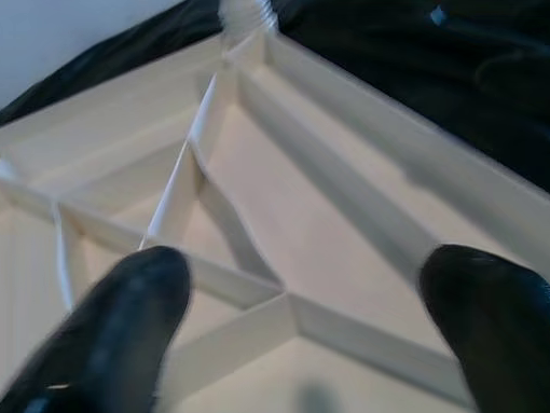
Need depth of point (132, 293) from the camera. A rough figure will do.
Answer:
About 8 cm
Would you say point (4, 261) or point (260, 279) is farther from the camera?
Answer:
Point (4, 261)
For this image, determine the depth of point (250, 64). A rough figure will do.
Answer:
About 35 cm
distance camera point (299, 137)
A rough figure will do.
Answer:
About 28 cm
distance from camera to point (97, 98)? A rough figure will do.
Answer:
About 33 cm
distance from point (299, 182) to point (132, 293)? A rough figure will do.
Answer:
About 19 cm
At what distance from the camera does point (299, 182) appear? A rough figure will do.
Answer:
About 25 cm
